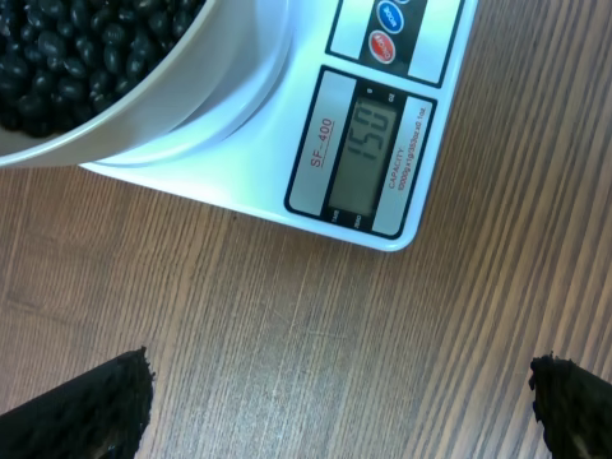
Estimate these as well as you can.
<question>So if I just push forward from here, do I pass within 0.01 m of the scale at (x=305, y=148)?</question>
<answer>no</answer>
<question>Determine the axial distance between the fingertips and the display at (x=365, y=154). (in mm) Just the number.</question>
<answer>113</answer>
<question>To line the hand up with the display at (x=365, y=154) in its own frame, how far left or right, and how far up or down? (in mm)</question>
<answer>right by 6, then up by 20</answer>
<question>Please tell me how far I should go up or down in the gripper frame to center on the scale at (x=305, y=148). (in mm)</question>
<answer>up by 24</answer>
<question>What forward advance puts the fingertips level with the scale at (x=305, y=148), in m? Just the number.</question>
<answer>0.112</answer>
